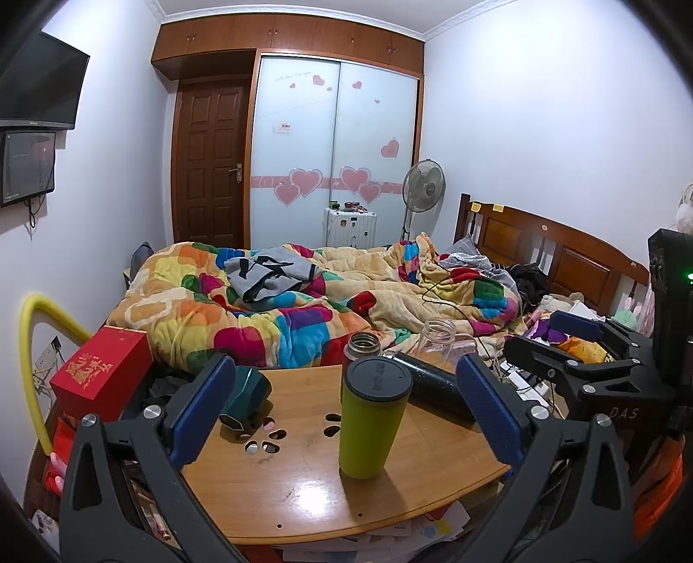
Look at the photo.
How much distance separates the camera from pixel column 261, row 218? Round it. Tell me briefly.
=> The camera is 2.2m from pixel column 261, row 218.
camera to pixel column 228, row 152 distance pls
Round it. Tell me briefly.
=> Close to 2.3m.
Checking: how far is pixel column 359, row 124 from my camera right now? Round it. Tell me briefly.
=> That's 2.1m.
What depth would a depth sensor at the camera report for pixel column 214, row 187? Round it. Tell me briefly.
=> 2.4m, roughly.
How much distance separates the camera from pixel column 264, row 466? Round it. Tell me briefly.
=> The depth is 0.3m.
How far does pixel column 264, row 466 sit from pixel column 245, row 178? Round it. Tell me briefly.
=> Approximately 2.1m.
